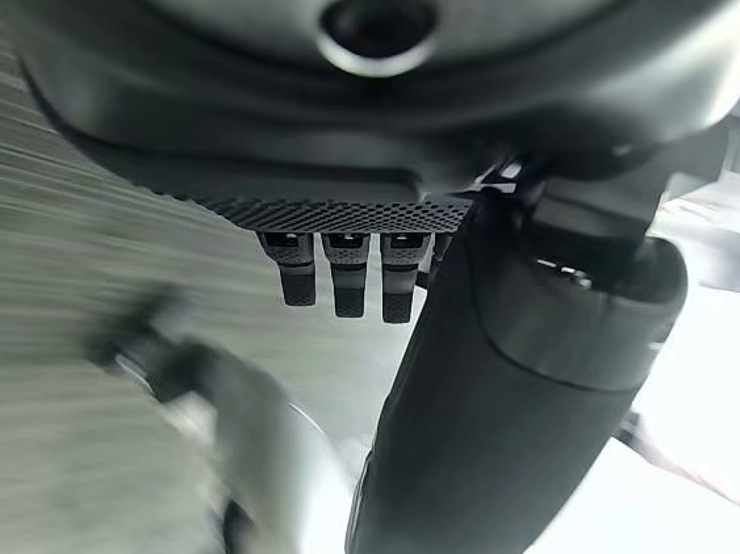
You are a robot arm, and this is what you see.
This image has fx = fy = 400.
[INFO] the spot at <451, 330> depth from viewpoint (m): 0.07
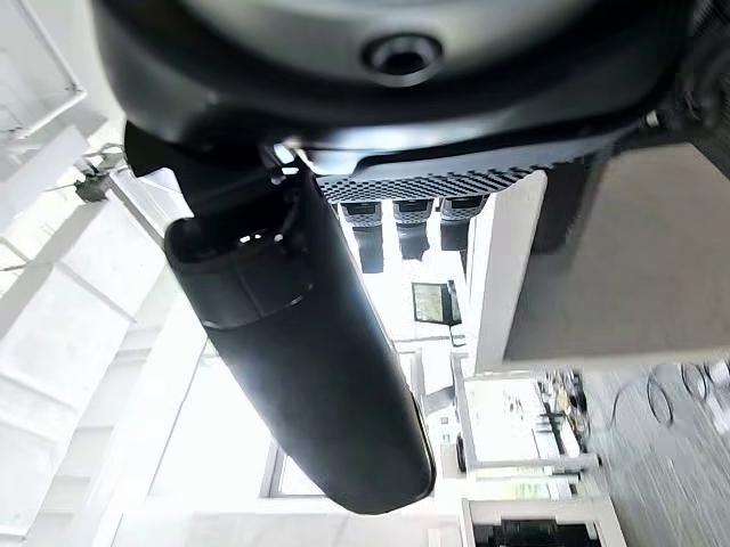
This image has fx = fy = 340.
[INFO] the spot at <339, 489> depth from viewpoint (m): 0.08
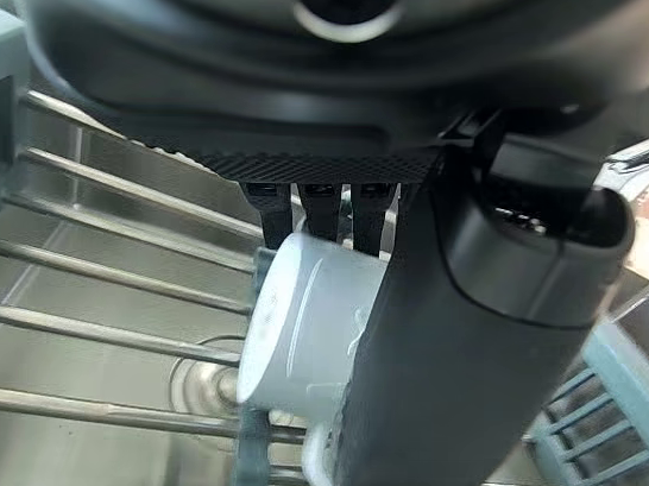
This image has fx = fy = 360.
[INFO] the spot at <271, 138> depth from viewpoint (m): 0.06
